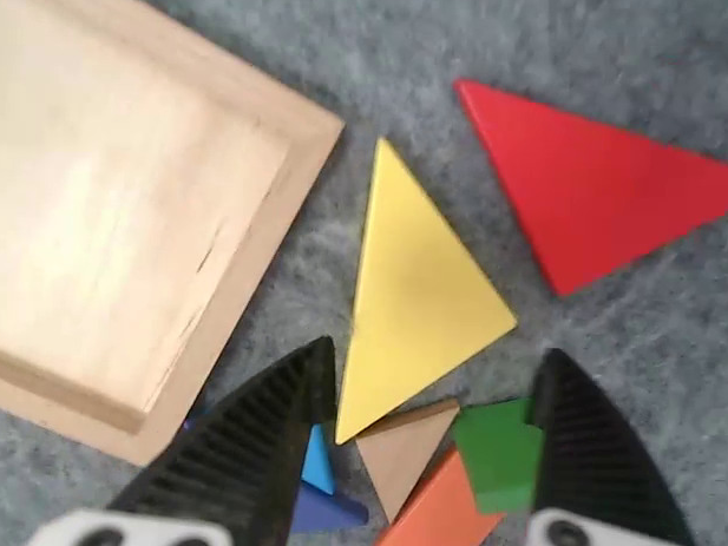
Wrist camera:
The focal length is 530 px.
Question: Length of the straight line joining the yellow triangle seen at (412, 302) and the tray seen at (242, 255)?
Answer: 51mm

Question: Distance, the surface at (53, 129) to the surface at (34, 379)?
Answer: 74mm

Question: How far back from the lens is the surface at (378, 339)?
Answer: 161mm

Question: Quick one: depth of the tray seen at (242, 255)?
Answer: 148mm

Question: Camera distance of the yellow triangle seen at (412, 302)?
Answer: 158mm

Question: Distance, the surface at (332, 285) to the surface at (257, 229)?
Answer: 29mm

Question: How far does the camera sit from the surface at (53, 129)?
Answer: 144mm

